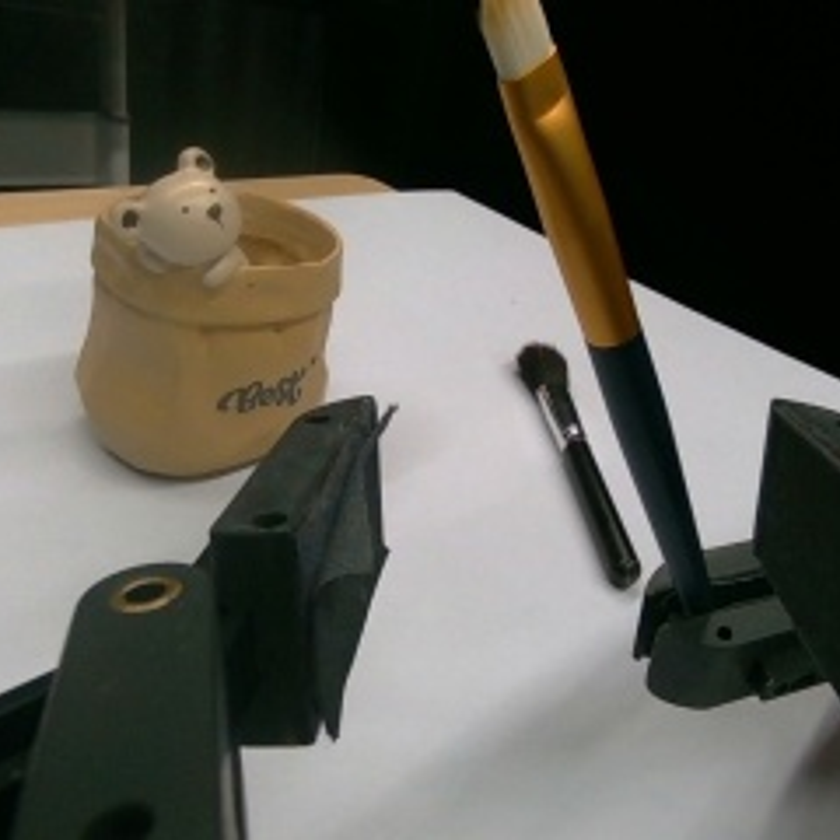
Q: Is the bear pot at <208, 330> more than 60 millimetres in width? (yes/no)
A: yes
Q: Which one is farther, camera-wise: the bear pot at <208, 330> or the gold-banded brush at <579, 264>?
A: the bear pot
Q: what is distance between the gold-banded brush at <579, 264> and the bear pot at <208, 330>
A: 7 inches
